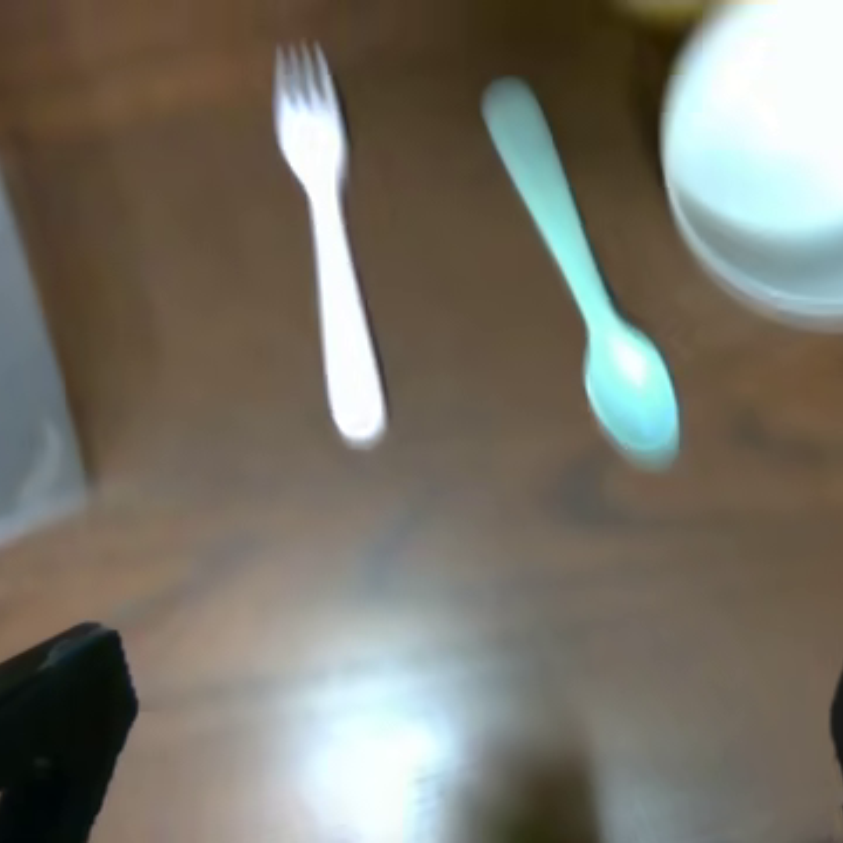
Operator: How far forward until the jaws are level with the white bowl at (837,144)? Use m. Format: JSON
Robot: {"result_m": 0.250}
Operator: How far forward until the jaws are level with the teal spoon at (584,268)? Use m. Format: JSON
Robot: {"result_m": 0.230}
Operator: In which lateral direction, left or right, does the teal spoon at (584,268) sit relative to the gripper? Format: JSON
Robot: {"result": "right"}
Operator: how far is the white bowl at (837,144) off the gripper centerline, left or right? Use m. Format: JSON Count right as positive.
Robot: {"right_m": 0.145}
